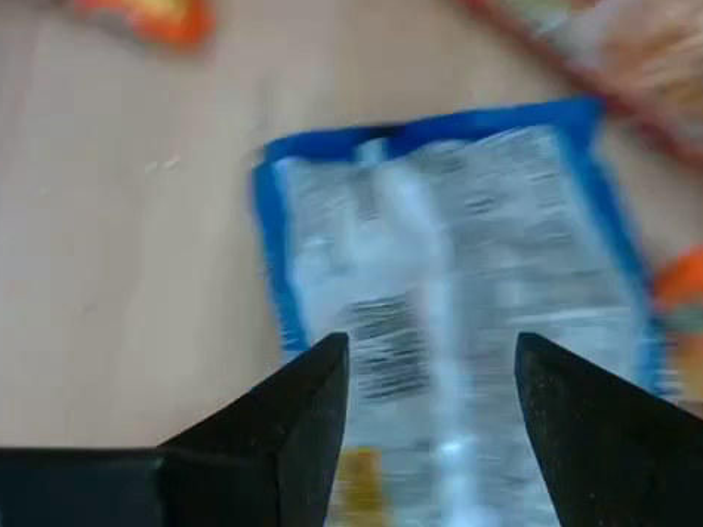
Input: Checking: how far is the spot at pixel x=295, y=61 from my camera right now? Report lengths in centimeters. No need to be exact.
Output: 16 cm
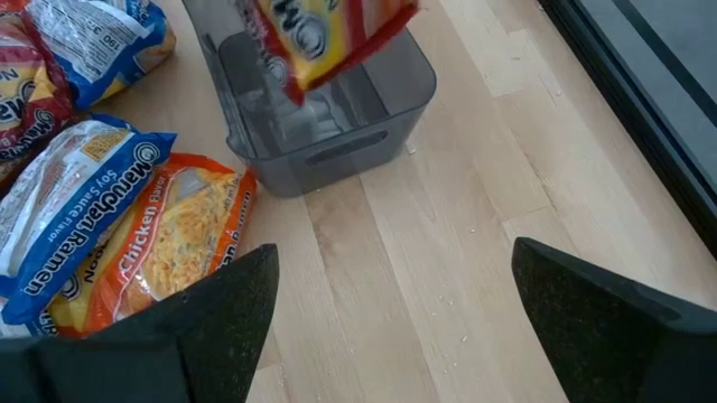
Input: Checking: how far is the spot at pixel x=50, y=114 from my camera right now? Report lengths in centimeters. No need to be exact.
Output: 27 cm
